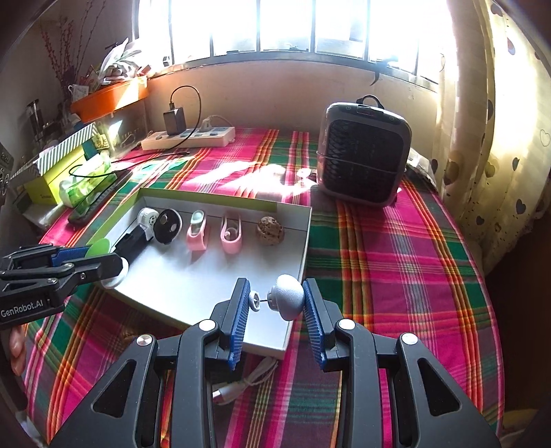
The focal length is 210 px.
[request] What is the distance between the camera and the grey knob @ (x=286, y=299)? Reply in plain English.
[reply] It's roughly 4.1 inches from the lens.
[request] Estimate the distance from the camera to pixel (x=289, y=255). Reply in plain English.
[reply] 8.6 inches from the camera.
[request] What is the Euclidean distance between the grey knob @ (x=286, y=299) and pixel (x=373, y=303)? Reply in plain English.
[reply] About 4.7 inches, straight-line.
[request] Depth of pixel (x=373, y=303) from the viewer? Reply in plain English.
[reply] About 7.0 inches.
[request] Is it pixel (x=353, y=87) or pixel (x=294, y=213) that's closer to the camera? Reply in plain English.
[reply] Pixel (x=294, y=213) is closer to the camera.
[request] What's the z-distance of pixel (x=420, y=131) from the camera? Reply in plain English.
[reply] Its depth is about 17.0 inches.
[request] Let me know the depth of pixel (x=428, y=199). Reply in plain English.
[reply] Roughly 12.1 inches from the viewpoint.
[request] Tell me the distance from the viewpoint to pixel (x=396, y=373). Reply in plain English.
[reply] Pixel (x=396, y=373) sits about 2.2 inches away.
